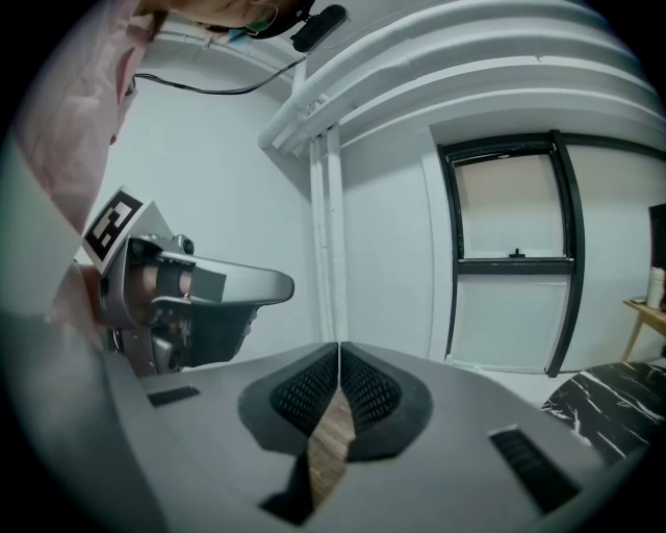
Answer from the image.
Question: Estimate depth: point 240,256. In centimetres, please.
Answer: About 99.0 centimetres from the camera.

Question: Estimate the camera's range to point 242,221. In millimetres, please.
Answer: Depth: 996 millimetres.

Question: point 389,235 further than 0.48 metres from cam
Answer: Yes.

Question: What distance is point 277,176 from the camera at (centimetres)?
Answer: The camera is 117.0 centimetres from point 277,176.

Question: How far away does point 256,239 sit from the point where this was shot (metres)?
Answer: The depth is 1.068 metres.

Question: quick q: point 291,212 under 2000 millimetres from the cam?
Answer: Yes.

